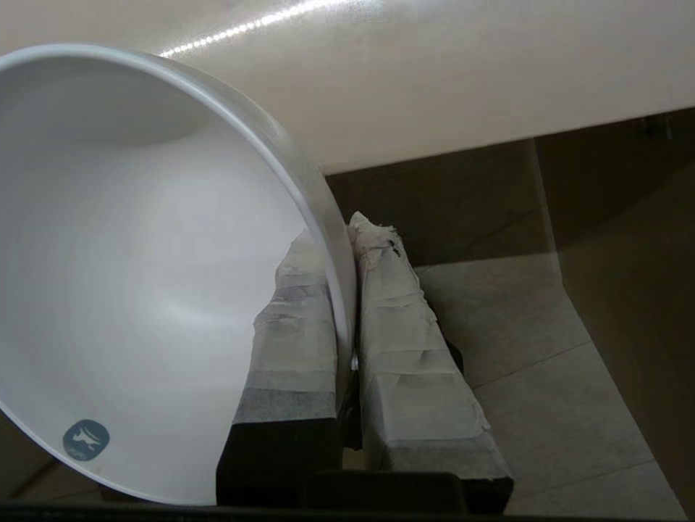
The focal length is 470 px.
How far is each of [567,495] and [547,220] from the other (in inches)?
28.90

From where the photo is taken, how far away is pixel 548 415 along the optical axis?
1184 mm

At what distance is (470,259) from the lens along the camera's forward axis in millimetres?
1106

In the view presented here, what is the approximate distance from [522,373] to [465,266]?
0.303 meters

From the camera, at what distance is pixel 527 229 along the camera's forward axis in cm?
105.7

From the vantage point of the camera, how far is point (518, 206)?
3.438ft

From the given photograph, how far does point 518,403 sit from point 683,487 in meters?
0.732

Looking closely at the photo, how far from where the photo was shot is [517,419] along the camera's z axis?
1.206 m

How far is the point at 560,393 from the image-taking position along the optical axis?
115.9cm

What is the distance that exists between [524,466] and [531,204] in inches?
26.99

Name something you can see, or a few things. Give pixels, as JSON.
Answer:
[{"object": "dish", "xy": [114, 275]}]

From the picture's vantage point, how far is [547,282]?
1.084 metres

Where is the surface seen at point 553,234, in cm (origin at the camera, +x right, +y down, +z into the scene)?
(43.3, -5.5, 102.8)

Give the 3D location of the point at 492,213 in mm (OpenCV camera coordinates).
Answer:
(317, -104, 1063)

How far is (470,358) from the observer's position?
3.871ft
